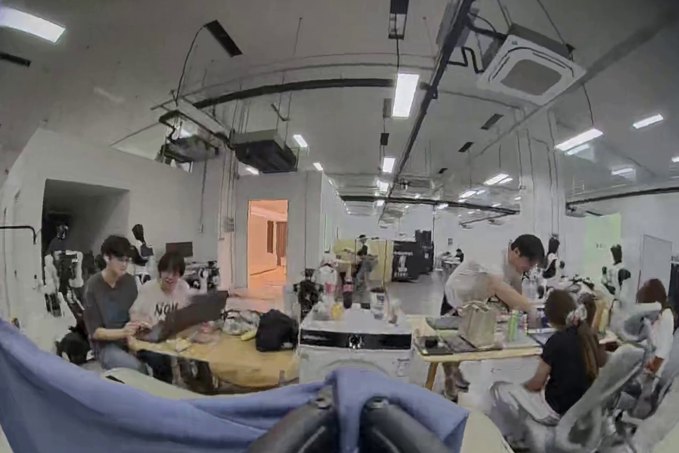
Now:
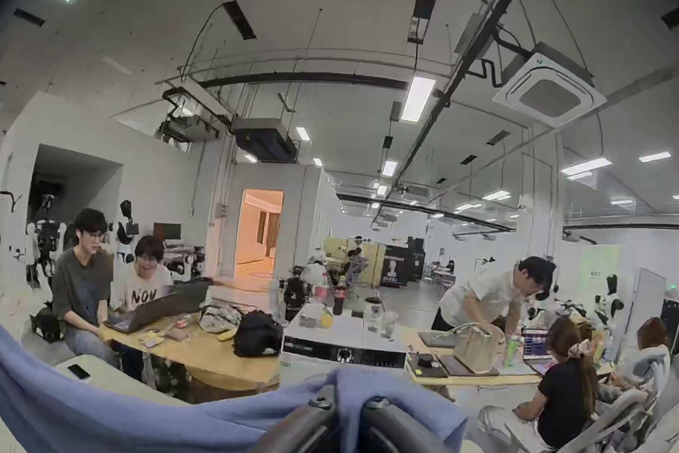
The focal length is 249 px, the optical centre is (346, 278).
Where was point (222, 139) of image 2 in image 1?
[222, 155]
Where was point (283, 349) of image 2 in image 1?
[300, 342]
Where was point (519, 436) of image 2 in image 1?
[527, 407]
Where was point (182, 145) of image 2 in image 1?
[184, 165]
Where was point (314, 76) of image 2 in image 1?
[302, 86]
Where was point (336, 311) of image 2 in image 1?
[346, 305]
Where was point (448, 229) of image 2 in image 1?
[455, 218]
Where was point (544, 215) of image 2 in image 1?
[545, 194]
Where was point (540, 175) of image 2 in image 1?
[537, 154]
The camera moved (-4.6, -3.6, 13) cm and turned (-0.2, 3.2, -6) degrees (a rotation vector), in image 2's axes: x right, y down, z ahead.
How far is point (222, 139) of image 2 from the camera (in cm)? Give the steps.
In image 1: (222, 155)
Lens distortion: too large to triangulate
Depth ≈ 493.2 cm
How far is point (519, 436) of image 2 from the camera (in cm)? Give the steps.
In image 1: (527, 407)
Lens distortion: too large to triangulate
Depth ≈ 74.9 cm
